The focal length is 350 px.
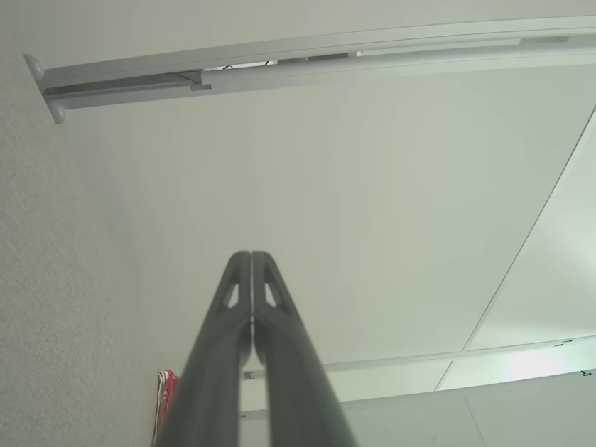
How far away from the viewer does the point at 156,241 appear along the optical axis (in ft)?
2.519

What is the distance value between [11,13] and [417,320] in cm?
119.1

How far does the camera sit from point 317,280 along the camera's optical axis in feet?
3.076

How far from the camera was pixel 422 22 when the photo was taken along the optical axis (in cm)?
58.1

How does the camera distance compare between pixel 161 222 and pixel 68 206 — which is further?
pixel 161 222

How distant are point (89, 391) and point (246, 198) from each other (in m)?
0.500

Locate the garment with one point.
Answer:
[165, 389]

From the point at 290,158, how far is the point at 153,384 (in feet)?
1.539

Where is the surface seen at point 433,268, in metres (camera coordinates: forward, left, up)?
(0.974, -0.361, -0.122)

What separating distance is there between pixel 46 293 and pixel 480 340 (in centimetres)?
133.6

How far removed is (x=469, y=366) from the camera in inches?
52.58

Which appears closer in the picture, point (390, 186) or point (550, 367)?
point (390, 186)

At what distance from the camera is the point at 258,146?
0.671 meters

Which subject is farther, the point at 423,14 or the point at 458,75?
the point at 458,75

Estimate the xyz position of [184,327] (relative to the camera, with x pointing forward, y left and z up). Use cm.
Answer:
(98.2, 33.3, -30.8)

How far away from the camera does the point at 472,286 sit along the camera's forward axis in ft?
3.454

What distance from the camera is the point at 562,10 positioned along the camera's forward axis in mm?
607

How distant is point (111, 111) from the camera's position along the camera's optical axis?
0.578 metres
